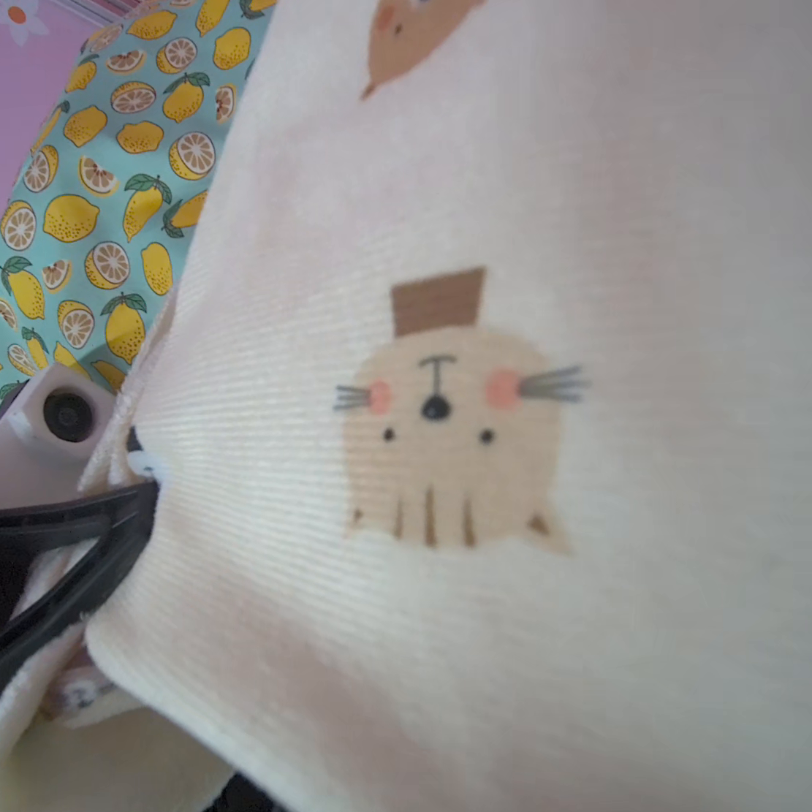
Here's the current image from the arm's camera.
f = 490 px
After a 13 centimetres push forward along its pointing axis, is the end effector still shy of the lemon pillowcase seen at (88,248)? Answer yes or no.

Yes.

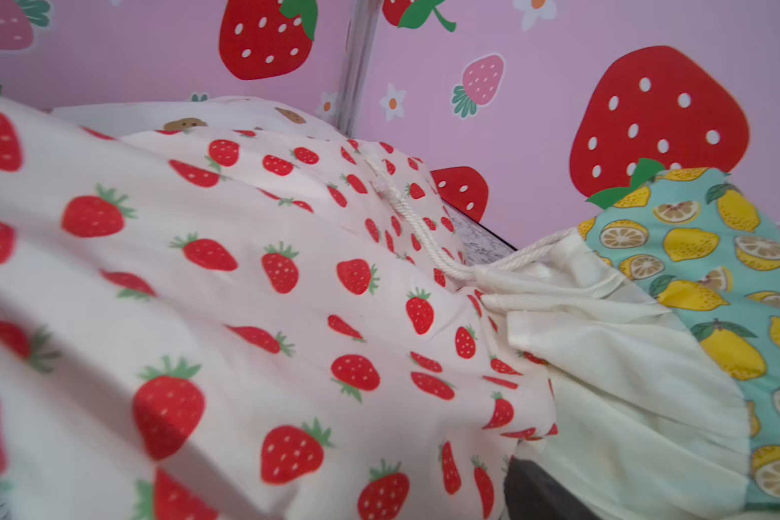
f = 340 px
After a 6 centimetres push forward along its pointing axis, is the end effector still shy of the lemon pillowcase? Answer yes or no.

Yes.

